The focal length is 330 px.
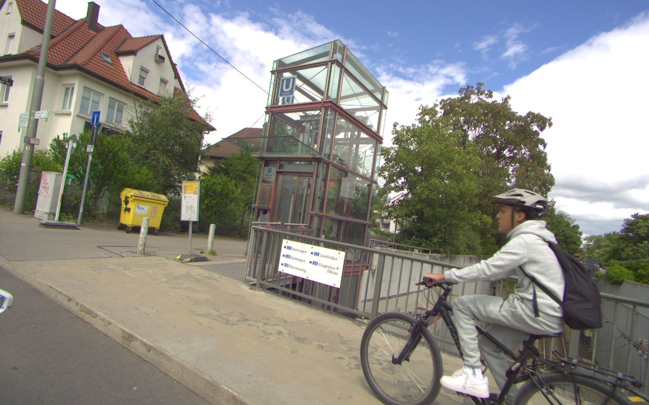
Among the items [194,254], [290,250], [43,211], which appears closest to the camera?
[290,250]

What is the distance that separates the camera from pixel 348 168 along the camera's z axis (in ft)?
27.4

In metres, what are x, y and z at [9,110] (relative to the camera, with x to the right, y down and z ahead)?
(-17.81, -5.50, 18.78)

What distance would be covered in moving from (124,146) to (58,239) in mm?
5327

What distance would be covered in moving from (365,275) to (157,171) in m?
10.4

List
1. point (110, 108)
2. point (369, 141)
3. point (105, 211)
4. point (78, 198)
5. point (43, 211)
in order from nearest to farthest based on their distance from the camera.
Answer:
point (369, 141) < point (43, 211) < point (78, 198) < point (105, 211) < point (110, 108)

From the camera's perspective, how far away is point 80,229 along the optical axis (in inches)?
409

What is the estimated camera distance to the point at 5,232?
7.86 m

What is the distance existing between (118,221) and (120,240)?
15.3 ft

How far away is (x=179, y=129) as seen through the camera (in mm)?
14075

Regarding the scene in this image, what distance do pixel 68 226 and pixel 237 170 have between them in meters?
19.6

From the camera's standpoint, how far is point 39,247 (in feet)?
22.0

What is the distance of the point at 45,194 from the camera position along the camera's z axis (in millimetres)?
10585

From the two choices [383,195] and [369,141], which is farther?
[383,195]

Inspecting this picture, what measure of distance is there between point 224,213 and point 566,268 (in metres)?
15.0

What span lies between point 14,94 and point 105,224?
14079 millimetres

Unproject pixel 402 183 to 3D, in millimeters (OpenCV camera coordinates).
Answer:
(4743, -1689, 20757)

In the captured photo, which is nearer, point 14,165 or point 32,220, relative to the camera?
point 32,220

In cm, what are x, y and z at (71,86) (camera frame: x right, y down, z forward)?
(-1463, -695, 1916)

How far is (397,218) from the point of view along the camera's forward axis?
18375 millimetres

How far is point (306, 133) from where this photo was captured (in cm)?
923

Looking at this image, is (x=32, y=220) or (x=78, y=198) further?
(x=78, y=198)

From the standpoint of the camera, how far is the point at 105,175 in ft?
37.7
